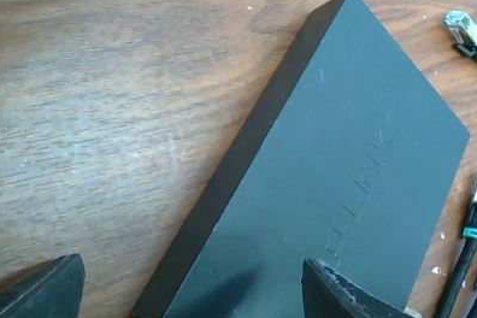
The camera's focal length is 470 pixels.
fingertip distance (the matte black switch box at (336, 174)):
74mm
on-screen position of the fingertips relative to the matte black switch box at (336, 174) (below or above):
below
